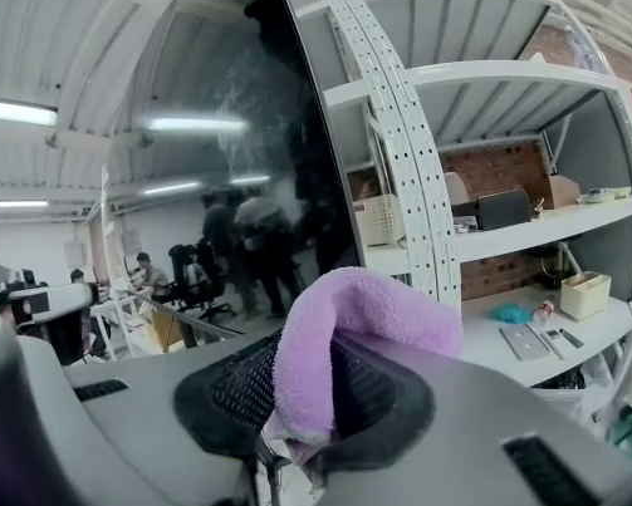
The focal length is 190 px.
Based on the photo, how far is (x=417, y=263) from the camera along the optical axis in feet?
1.36

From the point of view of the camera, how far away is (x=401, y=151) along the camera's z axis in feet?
1.24

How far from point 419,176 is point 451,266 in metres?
0.22

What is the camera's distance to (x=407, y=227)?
407 millimetres

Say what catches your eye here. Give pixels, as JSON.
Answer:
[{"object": "cloth", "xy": [359, 320]}]

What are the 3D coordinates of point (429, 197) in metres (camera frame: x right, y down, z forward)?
(0.258, -0.121, 0.384)

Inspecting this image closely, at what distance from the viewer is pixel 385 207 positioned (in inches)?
21.79

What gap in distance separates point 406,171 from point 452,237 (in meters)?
0.19

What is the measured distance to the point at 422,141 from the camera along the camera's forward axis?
0.36 m

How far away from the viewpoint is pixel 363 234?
1.957 ft

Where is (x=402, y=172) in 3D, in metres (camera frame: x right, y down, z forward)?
(0.199, -0.179, 0.387)

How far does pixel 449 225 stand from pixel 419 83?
0.37 metres

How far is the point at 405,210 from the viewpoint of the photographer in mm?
401

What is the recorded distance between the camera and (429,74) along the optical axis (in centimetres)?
32.2

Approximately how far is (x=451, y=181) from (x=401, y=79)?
0.56 m
